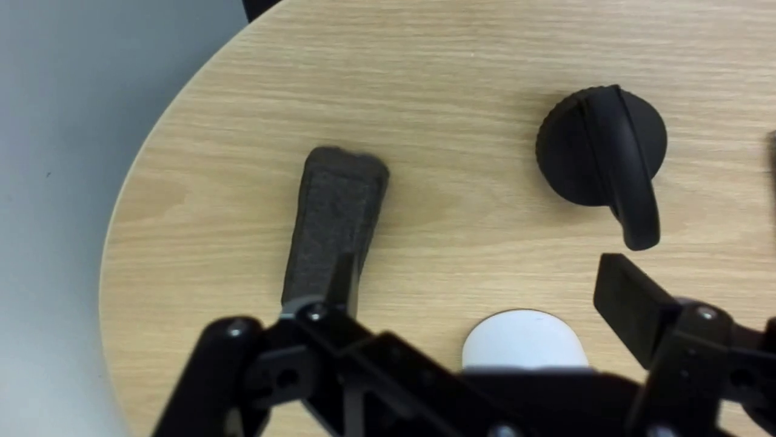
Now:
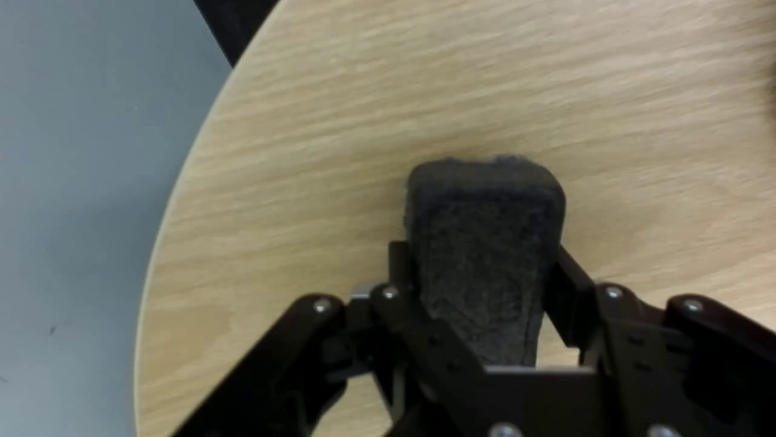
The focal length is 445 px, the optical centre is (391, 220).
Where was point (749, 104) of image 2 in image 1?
[515, 151]
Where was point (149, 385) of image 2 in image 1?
[120, 224]
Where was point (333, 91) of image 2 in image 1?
[282, 74]
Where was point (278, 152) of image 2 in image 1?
[241, 100]
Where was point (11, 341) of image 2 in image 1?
[15, 173]
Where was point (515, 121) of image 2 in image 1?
[385, 123]
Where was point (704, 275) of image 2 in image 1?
[479, 245]
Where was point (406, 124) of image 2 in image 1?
[321, 106]
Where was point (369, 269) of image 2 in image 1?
[280, 187]
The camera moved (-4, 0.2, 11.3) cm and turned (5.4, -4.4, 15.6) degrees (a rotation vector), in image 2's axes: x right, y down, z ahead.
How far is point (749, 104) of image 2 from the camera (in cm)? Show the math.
Same point in image 1: (515, 151)
Lens distortion: small
Corrected for the turn = (515, 151) rotated by (-5.4, 4.4, -15.6) degrees = (532, 156)
Parallax in x = 532 − 749 = -217 px
Pixels from centre = 532 − 391 = 141 px
Depth = (focal length × move right − pixels from centre × move ahead) ÷ parallax = (445 × (-4) − 141 × 11.3) ÷ (-217) = (-1780 − 1593.3) ÷ (-217) = -3373.3 ÷ (-217) = 15.5 cm
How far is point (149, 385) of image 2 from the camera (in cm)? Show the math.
Same point in image 1: (120, 224)
Lens distortion: small
Corrected for the turn = (120, 224) rotated by (-5.4, 4.4, -15.6) degrees = (178, 331)
Parallax in y = 331 − 385 = -54 px
Pixels from centre = 331 − 220 = 111 px
Depth = (focal length × move down − pixels from centre × move ahead) ÷ parallax = (445 × 0.2 − 111 × 11.3) ÷ (-54) = (89 − 1254.3) ÷ (-54) = -1165.3 ÷ (-54) = 21.6 cm
